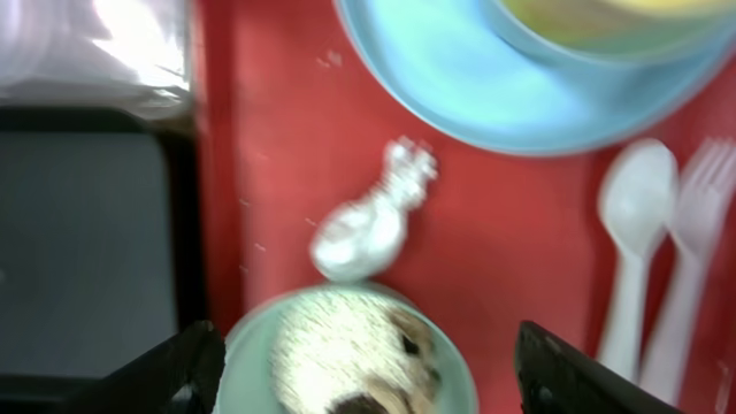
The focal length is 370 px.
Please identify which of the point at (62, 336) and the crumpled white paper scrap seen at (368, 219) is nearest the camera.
The crumpled white paper scrap seen at (368, 219)

